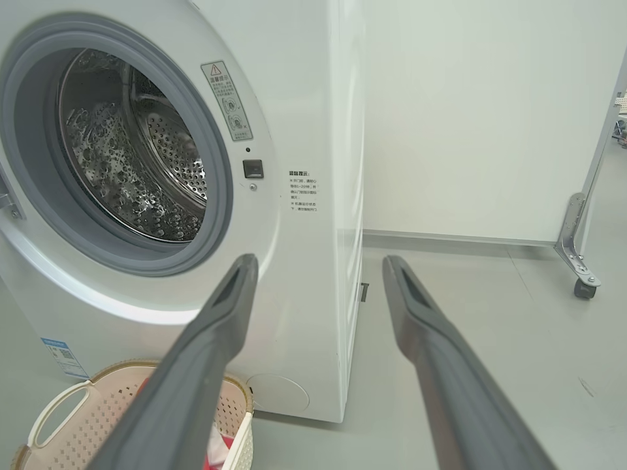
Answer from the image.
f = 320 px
Q: Between the spot at pixel (575, 288) and the spot at pixel (498, 350), which is at greater depth?
A. the spot at pixel (498, 350)
B. the spot at pixel (575, 288)
A: B.
Q: In this picture, how far from the camera is the spot at pixel (64, 354)?
A. 110.3 centimetres
B. 59.1 centimetres
A: B.
Q: What's the distance from my viewpoint to the spot at pixel (273, 265)?
A. 19.8 centimetres
B. 39.5 centimetres
C. 5.0 centimetres
D. 10.0 centimetres
A: B.
Q: Does the gap between the lens and the spot at pixel (385, 189) exceed 52 centimetres?
A. Yes
B. No
A: A.
